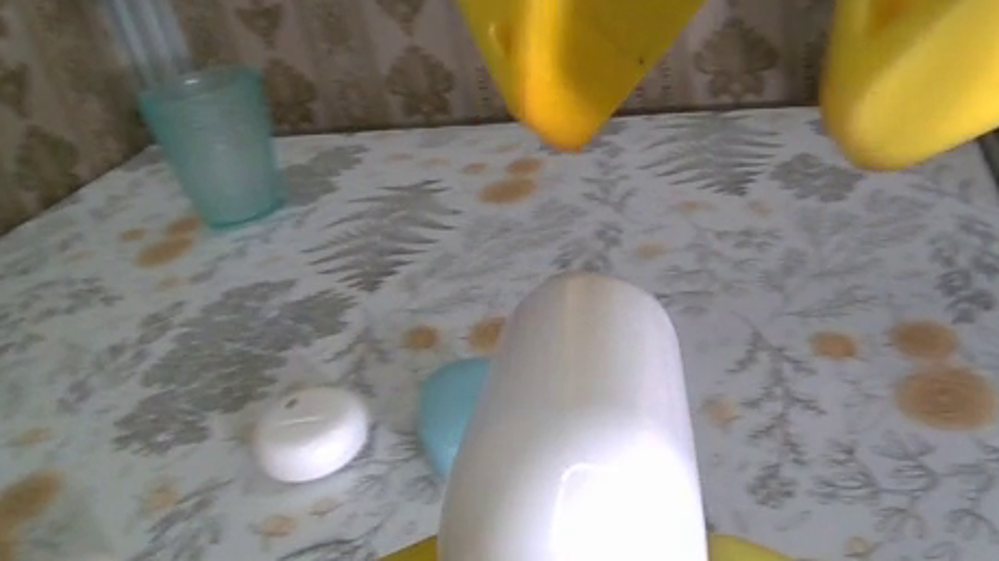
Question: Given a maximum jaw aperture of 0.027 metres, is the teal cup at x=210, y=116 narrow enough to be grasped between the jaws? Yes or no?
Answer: no

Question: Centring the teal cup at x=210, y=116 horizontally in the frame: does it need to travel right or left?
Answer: right

